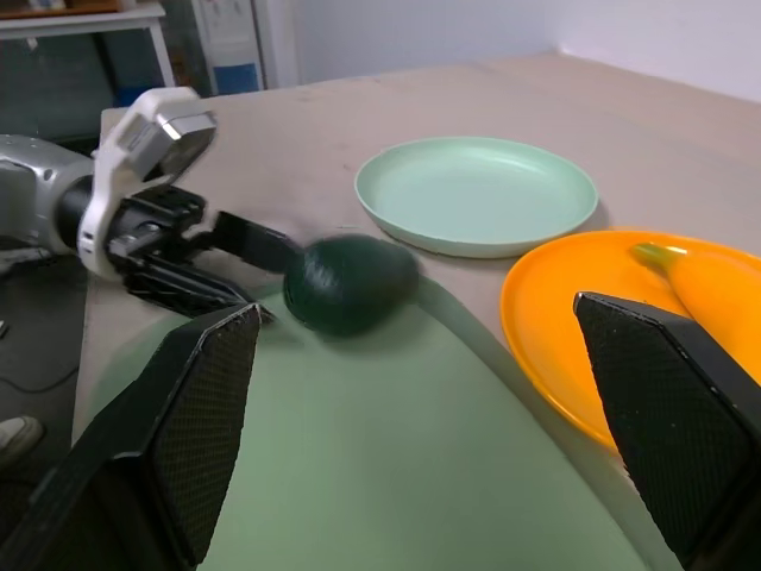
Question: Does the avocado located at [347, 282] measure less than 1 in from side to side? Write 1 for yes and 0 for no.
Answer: 0

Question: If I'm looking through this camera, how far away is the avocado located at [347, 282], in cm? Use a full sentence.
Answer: The estimated depth of the avocado located at [347, 282] from the camera is 25 cm.

